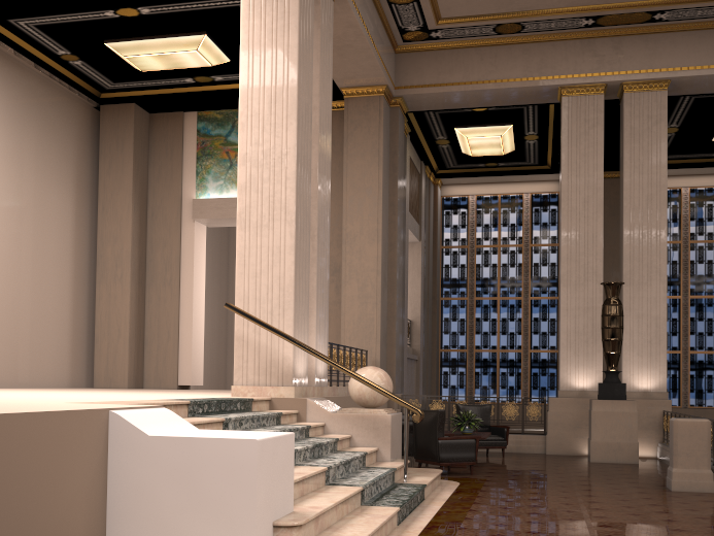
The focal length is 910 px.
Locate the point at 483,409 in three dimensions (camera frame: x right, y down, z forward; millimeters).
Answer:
(2089, 2342, 15003)

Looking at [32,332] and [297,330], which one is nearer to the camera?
[297,330]

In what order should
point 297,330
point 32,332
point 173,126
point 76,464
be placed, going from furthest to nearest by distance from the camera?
point 173,126 > point 32,332 > point 297,330 > point 76,464

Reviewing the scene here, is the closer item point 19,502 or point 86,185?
point 19,502

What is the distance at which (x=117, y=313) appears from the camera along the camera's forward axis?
1675 centimetres

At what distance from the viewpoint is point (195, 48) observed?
14433mm

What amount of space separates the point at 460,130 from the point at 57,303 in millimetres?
8912

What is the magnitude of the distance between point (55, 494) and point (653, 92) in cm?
1387

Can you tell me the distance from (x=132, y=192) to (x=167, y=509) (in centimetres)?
1262

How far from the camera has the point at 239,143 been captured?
1052cm

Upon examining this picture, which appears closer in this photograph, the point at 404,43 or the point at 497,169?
the point at 404,43

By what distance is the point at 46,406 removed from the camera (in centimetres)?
532

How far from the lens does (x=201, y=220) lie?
57.2ft

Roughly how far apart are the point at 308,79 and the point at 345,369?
3.70 m

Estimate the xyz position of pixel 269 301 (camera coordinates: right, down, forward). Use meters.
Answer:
(-0.99, 0.38, 10.21)

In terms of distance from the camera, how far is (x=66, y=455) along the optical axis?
187 inches

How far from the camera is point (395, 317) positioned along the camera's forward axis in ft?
54.0

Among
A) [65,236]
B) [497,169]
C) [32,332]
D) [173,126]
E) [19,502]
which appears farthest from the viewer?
[497,169]

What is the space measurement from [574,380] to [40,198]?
31.8 feet

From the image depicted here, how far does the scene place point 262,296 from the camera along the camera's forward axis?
10.2m

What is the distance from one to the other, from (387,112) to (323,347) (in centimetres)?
651

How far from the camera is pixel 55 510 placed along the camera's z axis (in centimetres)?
461

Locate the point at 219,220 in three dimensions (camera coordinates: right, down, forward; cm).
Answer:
(-263, -91, 1743)
